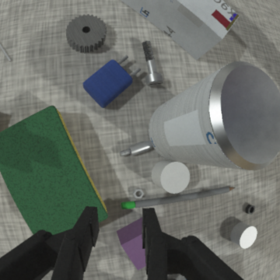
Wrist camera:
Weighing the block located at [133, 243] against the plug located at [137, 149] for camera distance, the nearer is the block.
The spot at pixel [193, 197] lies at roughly 21.2 cm from the camera.
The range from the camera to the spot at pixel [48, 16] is 19.0 cm.
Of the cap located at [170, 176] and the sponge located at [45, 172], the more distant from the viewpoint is the cap.
